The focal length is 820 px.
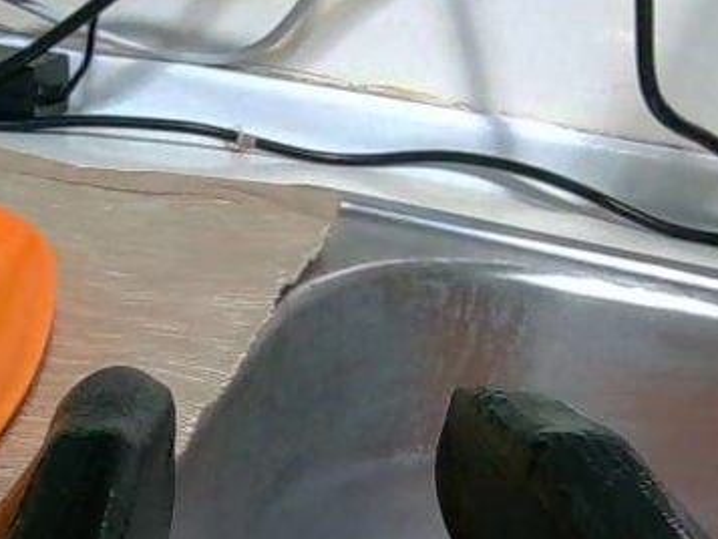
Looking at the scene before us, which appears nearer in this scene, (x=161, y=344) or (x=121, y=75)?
(x=161, y=344)

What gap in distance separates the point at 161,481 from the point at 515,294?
0.263 metres

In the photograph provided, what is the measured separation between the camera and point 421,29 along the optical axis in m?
0.423

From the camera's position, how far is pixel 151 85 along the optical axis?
1.437 feet

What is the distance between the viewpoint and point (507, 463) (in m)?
0.084

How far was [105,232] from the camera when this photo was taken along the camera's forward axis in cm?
27.5

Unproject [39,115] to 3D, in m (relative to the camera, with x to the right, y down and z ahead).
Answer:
(-0.163, -0.079, 0.400)

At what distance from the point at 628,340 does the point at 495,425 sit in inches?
10.78

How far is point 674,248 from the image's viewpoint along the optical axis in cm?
39.2

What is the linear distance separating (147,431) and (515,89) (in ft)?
1.226

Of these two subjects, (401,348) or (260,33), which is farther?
(260,33)

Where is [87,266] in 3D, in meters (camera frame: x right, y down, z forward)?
(-0.085, -0.001, 0.244)

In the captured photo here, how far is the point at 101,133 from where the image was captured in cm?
40.9

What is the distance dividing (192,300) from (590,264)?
18.6cm

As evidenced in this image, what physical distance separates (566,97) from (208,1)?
19.1cm

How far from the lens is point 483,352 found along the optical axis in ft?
1.117

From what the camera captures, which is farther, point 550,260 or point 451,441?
point 550,260

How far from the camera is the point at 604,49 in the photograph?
0.414m

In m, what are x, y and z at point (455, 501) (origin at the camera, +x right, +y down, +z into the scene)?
(0.012, 0.030, 0.103)

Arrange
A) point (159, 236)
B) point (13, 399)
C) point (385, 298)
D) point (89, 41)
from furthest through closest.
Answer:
point (89, 41)
point (385, 298)
point (159, 236)
point (13, 399)

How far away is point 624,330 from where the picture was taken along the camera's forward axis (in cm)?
34.4

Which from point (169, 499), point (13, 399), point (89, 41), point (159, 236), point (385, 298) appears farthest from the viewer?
point (89, 41)

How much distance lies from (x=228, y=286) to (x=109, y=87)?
0.243 metres
